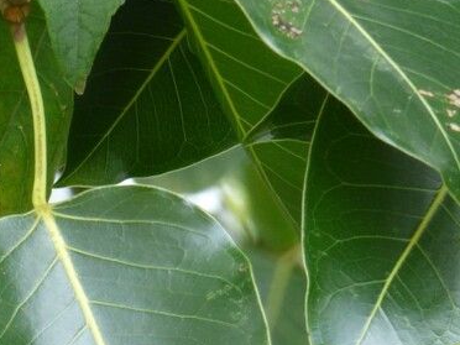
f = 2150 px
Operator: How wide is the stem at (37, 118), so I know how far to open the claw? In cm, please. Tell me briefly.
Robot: The stem at (37, 118) is approximately 0.3cm in width.
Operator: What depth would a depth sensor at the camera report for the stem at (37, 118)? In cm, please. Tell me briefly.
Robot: The distance between the lens and the stem at (37, 118) is 46.2cm.
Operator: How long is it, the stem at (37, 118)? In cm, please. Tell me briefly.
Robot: The actual length of the stem at (37, 118) is close to 4.0cm.
